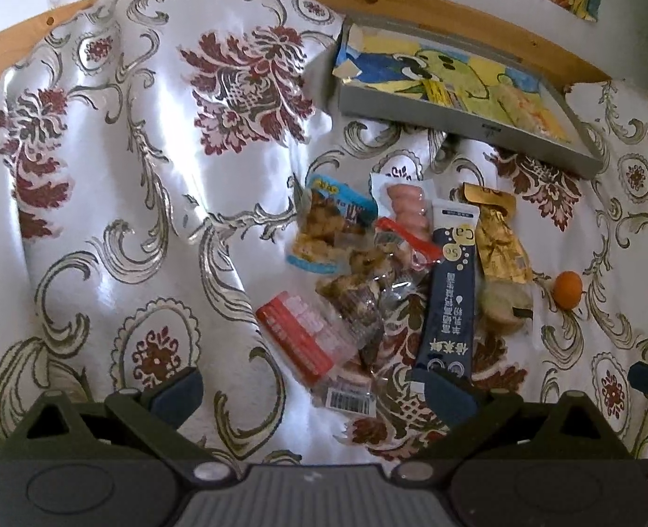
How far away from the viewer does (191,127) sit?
26.7cm

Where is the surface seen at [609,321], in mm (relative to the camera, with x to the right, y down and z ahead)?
(295, 53, 264)

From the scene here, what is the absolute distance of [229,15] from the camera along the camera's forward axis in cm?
31.0

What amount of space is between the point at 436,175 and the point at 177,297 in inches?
10.47

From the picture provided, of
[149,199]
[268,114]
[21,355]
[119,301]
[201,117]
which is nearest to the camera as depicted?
[21,355]

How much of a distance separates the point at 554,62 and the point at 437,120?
36.7cm

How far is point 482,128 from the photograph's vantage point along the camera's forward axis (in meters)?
0.329

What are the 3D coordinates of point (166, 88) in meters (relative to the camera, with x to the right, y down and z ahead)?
(-0.134, -0.153, 0.250)

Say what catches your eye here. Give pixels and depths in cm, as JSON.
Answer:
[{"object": "sausage pack", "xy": [407, 203], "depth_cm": 29.8}, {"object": "cloth", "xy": [100, 196], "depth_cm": 22.9}, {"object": "small orange", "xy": [566, 289], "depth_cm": 27.1}, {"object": "red packet", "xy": [299, 336], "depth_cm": 21.1}, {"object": "long navy stick pack", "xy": [449, 299], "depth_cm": 25.3}, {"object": "gold packet", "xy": [498, 242], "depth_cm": 30.0}]

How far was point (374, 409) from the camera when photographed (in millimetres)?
206

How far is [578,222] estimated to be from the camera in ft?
1.054

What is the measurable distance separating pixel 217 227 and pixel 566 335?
1.047 ft

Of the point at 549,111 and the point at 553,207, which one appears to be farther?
the point at 549,111

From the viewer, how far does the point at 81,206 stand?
0.214 meters

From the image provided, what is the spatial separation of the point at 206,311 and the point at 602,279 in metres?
0.402

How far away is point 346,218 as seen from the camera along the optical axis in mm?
284

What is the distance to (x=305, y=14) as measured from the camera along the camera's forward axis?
0.358 m

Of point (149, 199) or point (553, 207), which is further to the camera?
point (553, 207)
